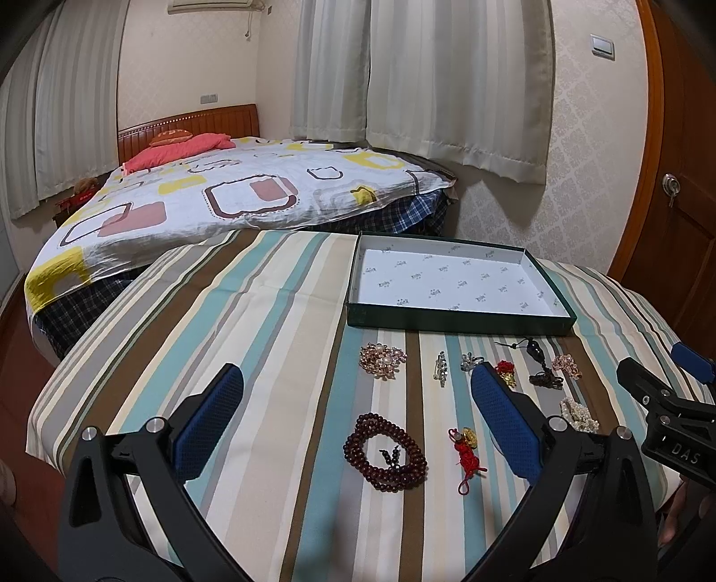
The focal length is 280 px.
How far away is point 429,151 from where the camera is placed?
3.050ft

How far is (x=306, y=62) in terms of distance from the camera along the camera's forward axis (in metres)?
1.237

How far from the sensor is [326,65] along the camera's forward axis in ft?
3.607

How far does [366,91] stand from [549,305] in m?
1.266

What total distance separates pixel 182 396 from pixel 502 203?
3.568ft

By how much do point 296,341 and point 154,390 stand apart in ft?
0.572

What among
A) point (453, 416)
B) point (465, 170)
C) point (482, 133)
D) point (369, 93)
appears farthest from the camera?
point (369, 93)

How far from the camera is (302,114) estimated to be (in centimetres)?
144.5

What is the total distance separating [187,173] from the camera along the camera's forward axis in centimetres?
90.3

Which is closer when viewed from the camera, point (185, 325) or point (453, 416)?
point (453, 416)

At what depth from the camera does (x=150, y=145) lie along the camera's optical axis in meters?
1.448

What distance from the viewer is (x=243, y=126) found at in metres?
2.113

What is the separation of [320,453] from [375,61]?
1.359m

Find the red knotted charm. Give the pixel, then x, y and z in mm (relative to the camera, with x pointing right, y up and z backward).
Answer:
[466, 452], at (90, -137, -188)

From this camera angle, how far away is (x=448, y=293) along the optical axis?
1.286 feet

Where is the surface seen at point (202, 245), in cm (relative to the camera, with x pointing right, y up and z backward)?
(-32.9, 9.3, -51.4)

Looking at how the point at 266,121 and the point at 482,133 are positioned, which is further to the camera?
the point at 266,121

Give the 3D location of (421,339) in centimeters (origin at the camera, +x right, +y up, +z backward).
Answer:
(7.5, -5.9, -31.5)
